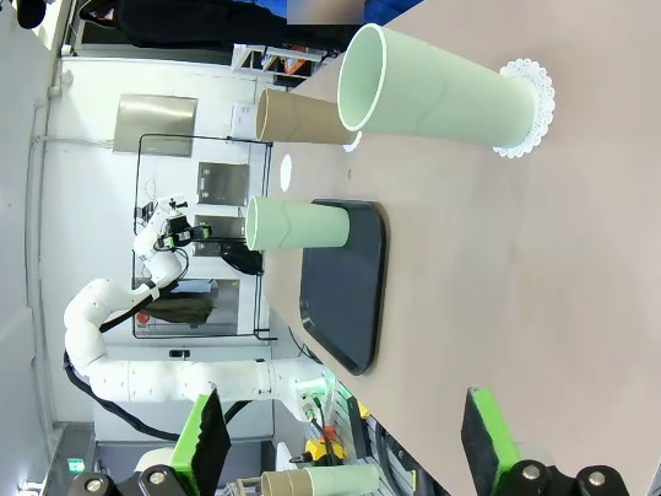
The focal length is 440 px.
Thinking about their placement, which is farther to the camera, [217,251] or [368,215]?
[217,251]

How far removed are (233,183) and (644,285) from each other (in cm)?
437.4

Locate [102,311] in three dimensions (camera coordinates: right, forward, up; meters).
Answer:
(-0.617, 1.089, -0.163)

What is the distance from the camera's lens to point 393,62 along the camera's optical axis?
292 millimetres

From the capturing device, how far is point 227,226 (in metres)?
4.418

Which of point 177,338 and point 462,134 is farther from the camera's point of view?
point 177,338

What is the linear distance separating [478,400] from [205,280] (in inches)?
175.96

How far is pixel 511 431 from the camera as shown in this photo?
36.4 centimetres

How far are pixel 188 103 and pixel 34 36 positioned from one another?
1.716 meters

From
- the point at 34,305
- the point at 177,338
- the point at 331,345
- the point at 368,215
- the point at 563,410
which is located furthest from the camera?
the point at 177,338

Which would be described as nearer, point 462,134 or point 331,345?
point 462,134

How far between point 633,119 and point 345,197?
1.759 feet

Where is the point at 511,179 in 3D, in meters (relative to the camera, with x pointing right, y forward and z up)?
(0.169, 0.390, 0.065)

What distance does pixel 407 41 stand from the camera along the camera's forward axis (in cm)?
30.3

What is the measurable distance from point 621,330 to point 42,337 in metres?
4.685

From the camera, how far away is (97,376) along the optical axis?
992mm

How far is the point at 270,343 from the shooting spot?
4.597m

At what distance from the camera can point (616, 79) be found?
0.902 feet

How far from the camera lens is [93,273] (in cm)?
397.8

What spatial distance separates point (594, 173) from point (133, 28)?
2526mm

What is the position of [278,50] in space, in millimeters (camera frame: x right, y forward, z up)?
(-381, 3083, 1465)

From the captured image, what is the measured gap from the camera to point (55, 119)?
12.294 ft

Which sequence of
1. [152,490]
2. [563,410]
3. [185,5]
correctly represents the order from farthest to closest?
[185,5] → [563,410] → [152,490]
